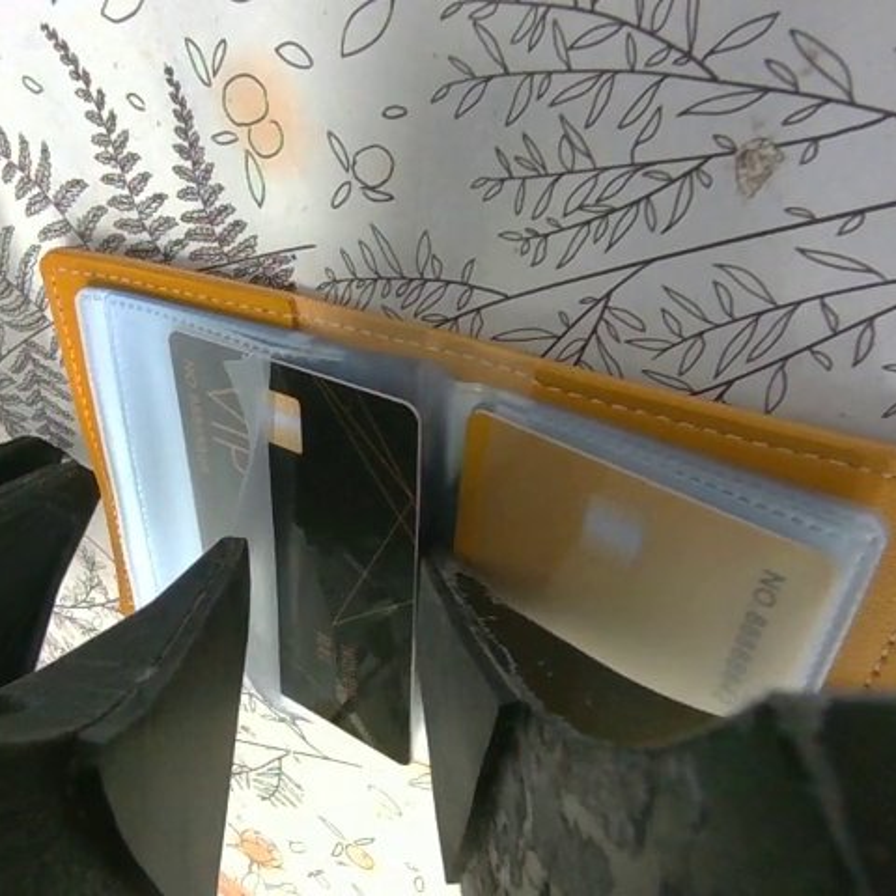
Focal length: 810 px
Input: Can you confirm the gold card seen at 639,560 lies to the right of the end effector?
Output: yes
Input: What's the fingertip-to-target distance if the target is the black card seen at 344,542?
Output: 0.4 centimetres
